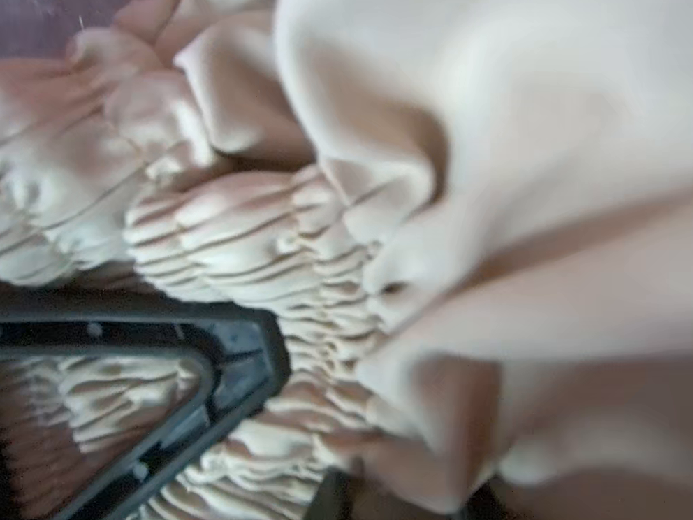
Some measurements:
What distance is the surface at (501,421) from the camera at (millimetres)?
about 81 millimetres

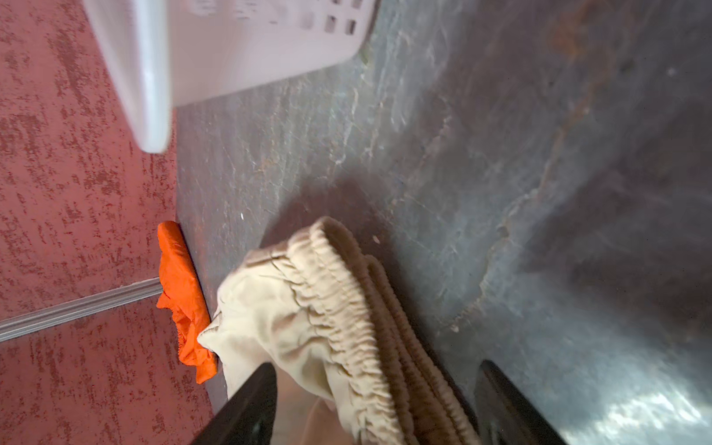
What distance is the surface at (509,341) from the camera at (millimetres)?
about 128 millimetres

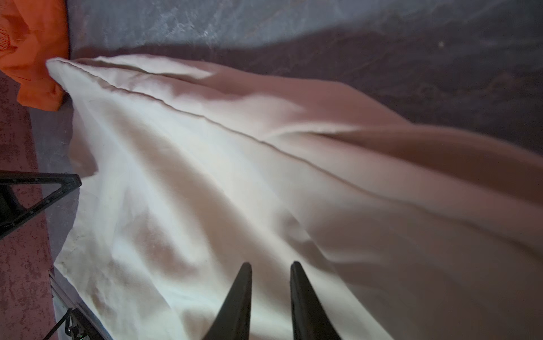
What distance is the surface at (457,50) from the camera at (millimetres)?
about 77 millimetres

